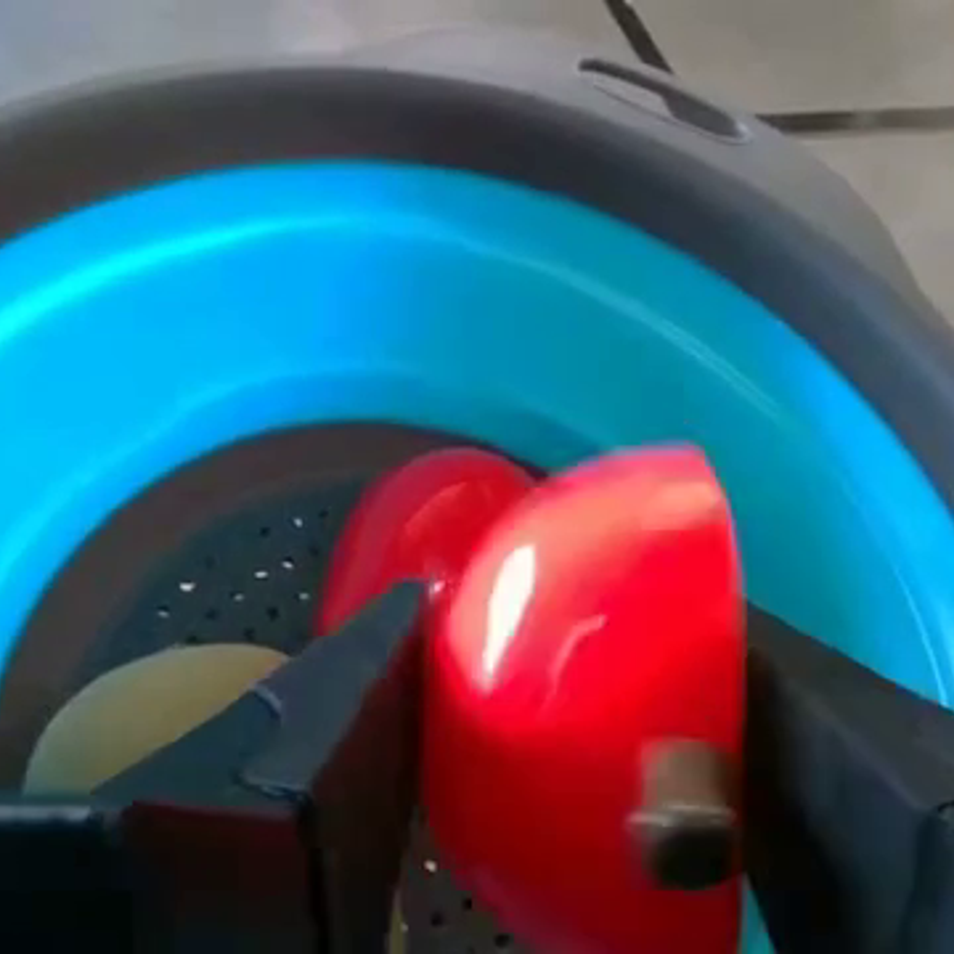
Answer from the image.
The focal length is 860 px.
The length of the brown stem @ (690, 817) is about 1.2 centimeters.
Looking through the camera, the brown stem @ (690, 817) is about 7.4 centimeters away.
